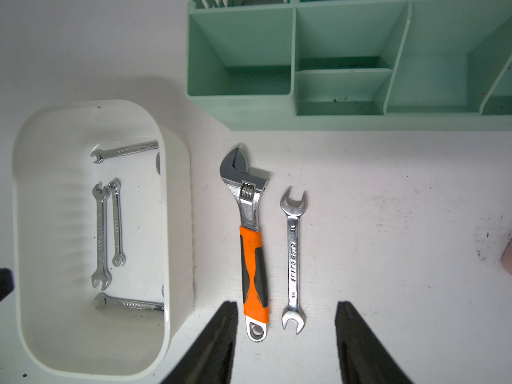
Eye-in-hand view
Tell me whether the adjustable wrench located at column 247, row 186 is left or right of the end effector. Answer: Confirmed: left.
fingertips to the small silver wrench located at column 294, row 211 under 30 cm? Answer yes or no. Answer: yes
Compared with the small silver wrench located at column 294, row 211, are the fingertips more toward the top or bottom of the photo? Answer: The fingertips are closer to the bottom edge than the small silver wrench located at column 294, row 211.
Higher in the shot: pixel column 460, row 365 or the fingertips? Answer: In the shot, the fingertips appear higher than pixel column 460, row 365.
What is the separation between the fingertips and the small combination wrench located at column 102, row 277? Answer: 28.1 cm away.
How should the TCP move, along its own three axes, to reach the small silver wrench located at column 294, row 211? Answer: Shift 1.4 cm to the right, 3.9 cm down and 14.4 cm forward.
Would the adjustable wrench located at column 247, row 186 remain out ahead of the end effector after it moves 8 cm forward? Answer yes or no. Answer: yes
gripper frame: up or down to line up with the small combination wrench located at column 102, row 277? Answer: It's down.
